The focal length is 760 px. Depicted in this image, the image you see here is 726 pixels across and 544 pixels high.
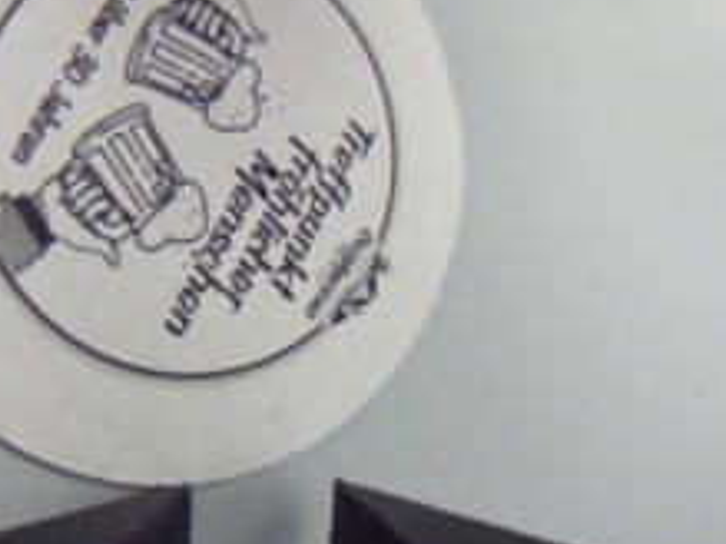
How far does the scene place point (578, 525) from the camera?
0.163 metres

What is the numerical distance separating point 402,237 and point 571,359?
53 millimetres

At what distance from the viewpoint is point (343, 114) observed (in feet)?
0.410

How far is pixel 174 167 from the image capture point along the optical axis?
10.9 cm

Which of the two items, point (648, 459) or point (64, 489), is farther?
point (648, 459)

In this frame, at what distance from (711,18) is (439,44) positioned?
0.352ft

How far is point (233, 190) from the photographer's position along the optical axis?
0.114m

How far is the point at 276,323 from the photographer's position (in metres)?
0.119

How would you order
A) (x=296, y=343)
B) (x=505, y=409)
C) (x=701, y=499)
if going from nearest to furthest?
(x=296, y=343) → (x=505, y=409) → (x=701, y=499)

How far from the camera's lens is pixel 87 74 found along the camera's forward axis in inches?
4.00

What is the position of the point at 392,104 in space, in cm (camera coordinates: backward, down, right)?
(-13.1, -2.9, 0.6)

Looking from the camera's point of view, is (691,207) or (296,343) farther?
(691,207)

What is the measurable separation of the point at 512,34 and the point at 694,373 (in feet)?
0.336

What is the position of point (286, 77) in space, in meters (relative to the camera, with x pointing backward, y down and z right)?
(-0.119, -0.031, -0.012)

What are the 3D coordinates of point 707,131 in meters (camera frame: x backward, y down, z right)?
(-0.188, -0.038, 0.095)

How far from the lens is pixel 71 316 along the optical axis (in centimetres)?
10.1

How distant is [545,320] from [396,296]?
3.9cm

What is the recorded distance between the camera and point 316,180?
123 millimetres

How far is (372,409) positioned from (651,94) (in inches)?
4.19

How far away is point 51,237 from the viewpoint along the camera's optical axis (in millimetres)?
99

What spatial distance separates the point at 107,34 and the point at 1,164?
2.5cm

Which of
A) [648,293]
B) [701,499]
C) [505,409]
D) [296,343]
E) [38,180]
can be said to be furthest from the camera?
[701,499]

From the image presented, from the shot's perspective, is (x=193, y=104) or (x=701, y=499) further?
(x=701, y=499)
